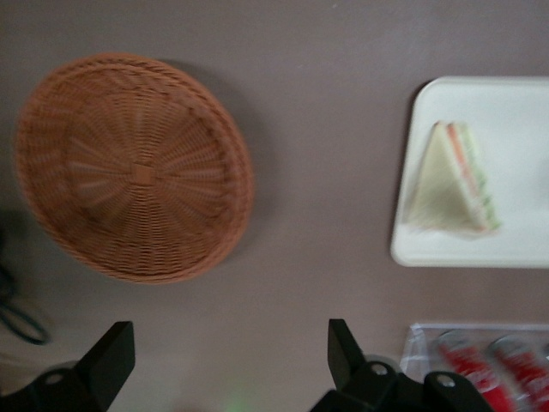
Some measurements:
### Of the right or left border of the picture, which does the sandwich sit away from?
Left.

### If you kept only the pixel columns with index below width / 2, would the sandwich still be visible?
No.

### If this photo were cropped to just its left half, would most of the basket at [134, 167] survive the crop?
Yes.

